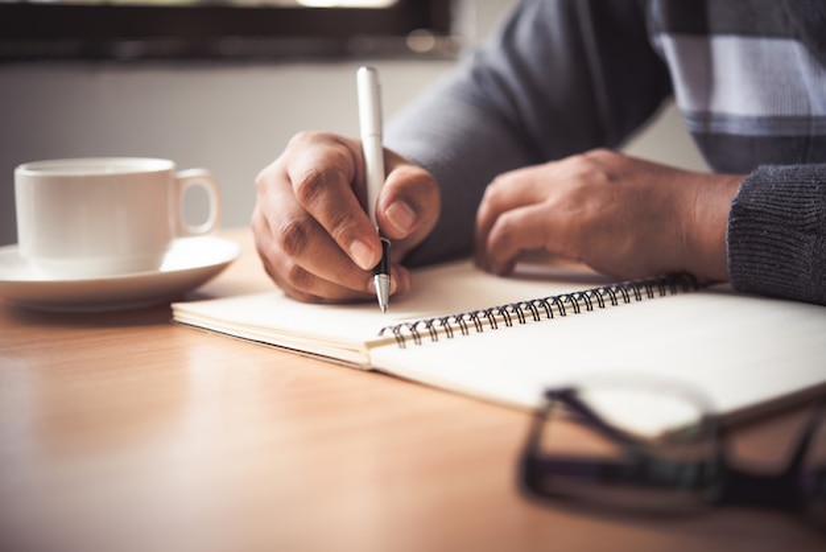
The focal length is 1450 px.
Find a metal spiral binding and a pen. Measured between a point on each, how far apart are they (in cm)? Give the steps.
Metal spiral binding: pixel (540, 309), depth ≈ 70.7 cm
Pen: pixel (372, 165), depth ≈ 77.0 cm
Gap across the image ≈ 11.2 cm
Depth gap = 77.0 − 70.7 = 6.3 cm
Straight-line distance = √(gap across the image² + depth gap²) = √(11.2² + 6.3²) = 12.9 cm
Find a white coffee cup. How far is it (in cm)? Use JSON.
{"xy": [104, 213], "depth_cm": 78.8}
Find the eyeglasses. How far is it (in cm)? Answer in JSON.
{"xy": [659, 456], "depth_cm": 52.7}
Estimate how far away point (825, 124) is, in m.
0.902
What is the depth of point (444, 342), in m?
0.661
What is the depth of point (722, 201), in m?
0.769
